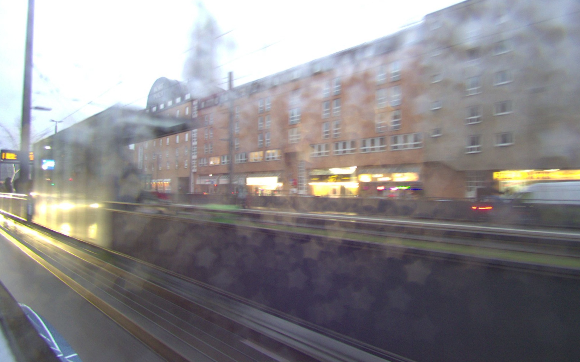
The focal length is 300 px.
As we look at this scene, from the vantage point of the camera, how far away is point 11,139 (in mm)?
15540

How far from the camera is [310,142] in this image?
41873 mm

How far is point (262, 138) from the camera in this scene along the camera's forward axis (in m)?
51.2

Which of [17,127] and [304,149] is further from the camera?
[304,149]

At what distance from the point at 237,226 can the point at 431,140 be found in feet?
83.1

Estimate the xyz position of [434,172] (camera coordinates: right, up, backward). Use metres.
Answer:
(15.69, 0.74, -31.65)

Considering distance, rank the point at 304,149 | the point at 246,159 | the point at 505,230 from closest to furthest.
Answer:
1. the point at 505,230
2. the point at 304,149
3. the point at 246,159

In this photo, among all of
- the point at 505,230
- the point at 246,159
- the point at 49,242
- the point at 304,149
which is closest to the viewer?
the point at 49,242

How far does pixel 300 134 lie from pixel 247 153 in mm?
11622

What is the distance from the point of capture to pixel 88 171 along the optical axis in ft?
21.8

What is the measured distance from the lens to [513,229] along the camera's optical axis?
30.3 feet

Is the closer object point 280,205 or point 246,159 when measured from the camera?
point 280,205

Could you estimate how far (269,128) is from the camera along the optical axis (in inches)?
1990

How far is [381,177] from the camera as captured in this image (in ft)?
113

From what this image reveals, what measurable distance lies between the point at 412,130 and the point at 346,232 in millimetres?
24885

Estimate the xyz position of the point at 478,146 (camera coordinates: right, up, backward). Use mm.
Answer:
(18014, 3075, -28198)

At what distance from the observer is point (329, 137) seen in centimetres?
3980

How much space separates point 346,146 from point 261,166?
45.7 feet

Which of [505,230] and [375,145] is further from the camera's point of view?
[375,145]

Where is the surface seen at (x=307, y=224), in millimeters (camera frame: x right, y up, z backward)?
(968, -1923, -13412)

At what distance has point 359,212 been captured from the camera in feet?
48.6

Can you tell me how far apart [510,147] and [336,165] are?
18.2 meters

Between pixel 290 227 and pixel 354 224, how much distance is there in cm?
262
